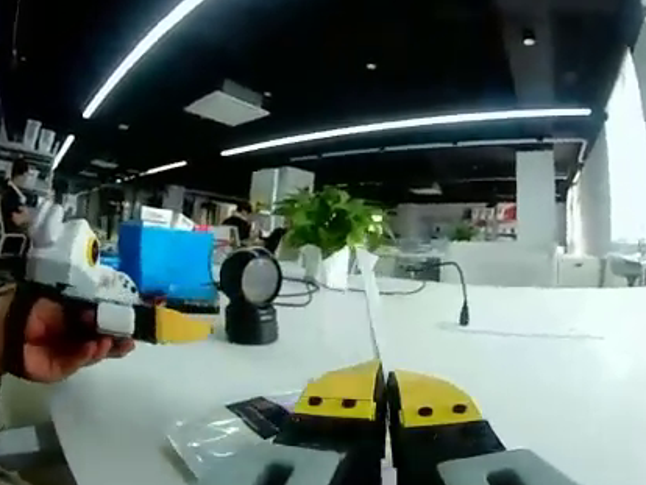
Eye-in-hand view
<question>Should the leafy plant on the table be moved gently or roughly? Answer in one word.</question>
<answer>Gently</answer>
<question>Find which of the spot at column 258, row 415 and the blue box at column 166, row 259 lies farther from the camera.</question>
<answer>the blue box</answer>
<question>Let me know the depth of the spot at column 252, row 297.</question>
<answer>approximately 452 millimeters</answer>
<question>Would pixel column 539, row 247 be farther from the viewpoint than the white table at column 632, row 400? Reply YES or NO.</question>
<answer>YES</answer>
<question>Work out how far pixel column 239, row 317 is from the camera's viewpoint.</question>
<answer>approximately 451 millimeters</answer>
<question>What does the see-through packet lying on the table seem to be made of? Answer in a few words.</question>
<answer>Clear plastic</answer>
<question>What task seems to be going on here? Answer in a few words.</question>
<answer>Handling a gripper at a table</answer>
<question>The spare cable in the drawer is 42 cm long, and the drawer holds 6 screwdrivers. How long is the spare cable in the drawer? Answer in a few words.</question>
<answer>42 cm</answer>
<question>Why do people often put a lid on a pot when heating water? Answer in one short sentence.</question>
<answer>A lid keeps the heat in, so the water boils sooner.</answer>
